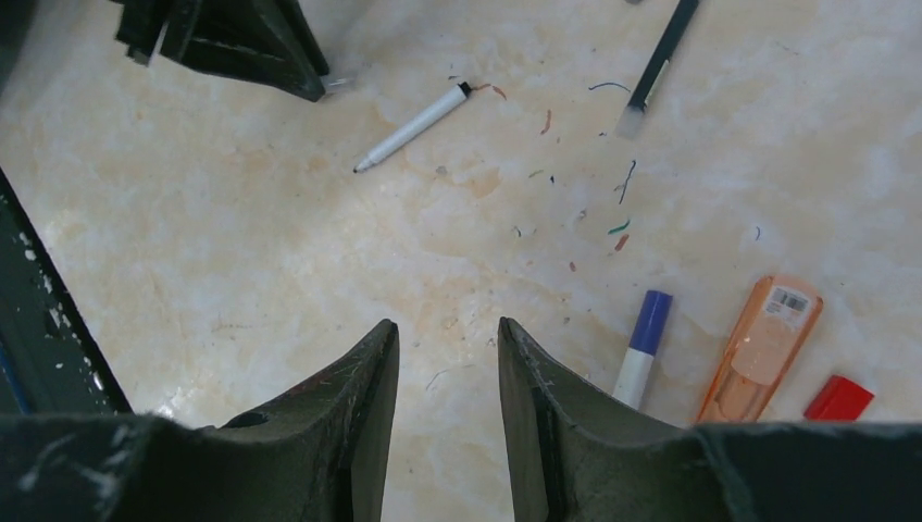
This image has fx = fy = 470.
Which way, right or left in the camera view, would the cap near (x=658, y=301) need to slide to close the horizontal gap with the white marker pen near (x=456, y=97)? left
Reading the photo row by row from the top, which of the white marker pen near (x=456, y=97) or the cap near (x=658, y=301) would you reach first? the white marker pen
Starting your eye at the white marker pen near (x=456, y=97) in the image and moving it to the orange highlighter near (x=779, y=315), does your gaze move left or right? right
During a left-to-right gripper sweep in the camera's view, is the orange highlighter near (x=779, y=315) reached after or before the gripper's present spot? after
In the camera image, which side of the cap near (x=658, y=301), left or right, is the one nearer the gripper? left
